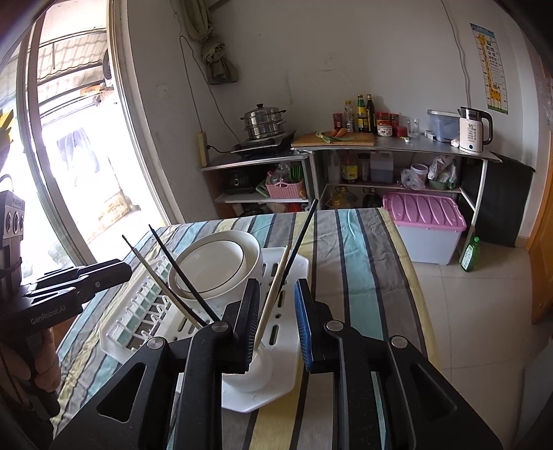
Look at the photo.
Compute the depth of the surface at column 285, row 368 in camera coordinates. About 21.2 cm
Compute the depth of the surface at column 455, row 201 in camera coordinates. About 104.8 cm
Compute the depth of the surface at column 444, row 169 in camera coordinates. About 100.1 cm
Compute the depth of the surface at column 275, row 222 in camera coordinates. About 51.0 cm
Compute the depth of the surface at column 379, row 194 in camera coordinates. About 136.3 cm
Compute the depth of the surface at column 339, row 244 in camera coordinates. About 40.0 cm
